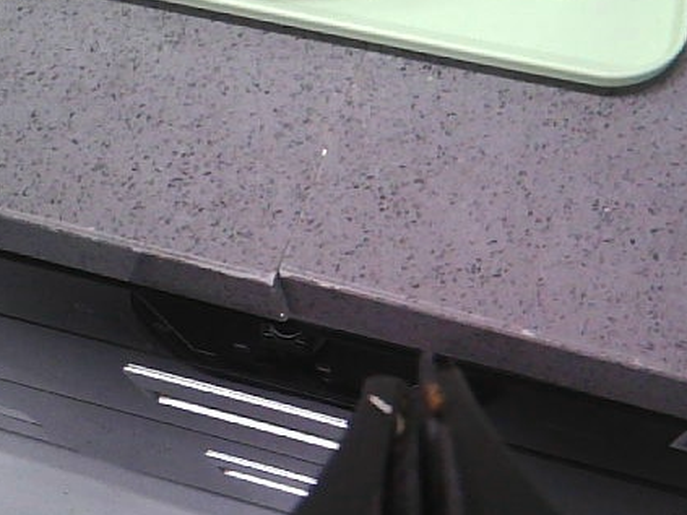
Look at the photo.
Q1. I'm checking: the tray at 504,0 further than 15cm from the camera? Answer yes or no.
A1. yes

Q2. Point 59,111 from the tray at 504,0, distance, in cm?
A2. 20.1cm

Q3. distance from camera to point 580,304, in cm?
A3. 28.9cm

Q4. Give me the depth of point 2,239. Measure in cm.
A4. 34.1cm

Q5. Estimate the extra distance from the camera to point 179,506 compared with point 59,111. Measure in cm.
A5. 67.5cm

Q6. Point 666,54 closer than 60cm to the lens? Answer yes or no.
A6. yes

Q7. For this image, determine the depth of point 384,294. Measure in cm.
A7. 29.7cm

